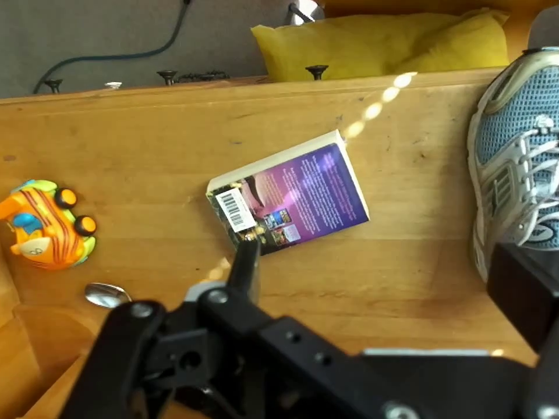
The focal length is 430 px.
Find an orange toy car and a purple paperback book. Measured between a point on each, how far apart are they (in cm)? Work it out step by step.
Orange toy car: at (47, 224), depth: about 53.9 cm
Purple paperback book: at (295, 192), depth: about 49.3 cm
Gap across the image: about 31.4 cm
Depth gap = 53.9 - 49.3 = 4.6 cm
Distance = sqrt(gap across the image^2 + depth gap^2) = sqrt(31.4^2 + 4.6^2) = 31.7 cm
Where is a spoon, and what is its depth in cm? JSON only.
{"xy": [108, 295], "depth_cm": 60.7}
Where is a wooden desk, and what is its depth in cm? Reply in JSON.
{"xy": [411, 291], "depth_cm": 55.0}
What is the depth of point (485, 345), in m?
0.562
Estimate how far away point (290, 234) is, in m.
0.515
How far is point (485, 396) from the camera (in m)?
0.084
